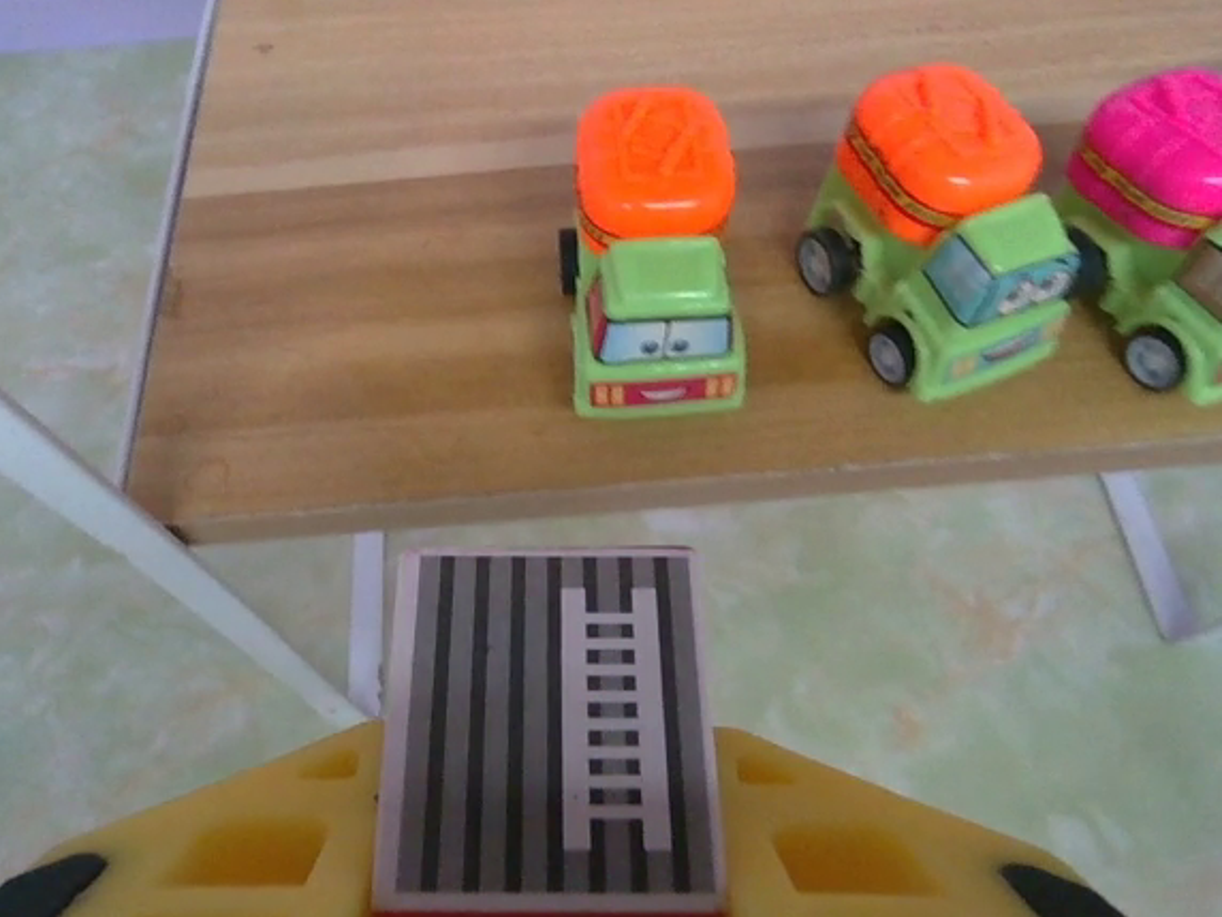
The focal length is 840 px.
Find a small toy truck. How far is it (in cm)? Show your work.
Position in the image: (958, 261)
Endpoints: (878, 82), (977, 387)
Size in pixels = sqrt((977 - 878)^2 + (387 - 82)^2) = 321 px
True size: about 5.4 cm
Distance from the camera = focal length * true size / size in pixels = 840 * 5.4 / 321 = 14.1 cm
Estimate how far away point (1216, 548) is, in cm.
30.0
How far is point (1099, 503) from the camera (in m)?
0.31
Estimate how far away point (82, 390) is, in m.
0.36
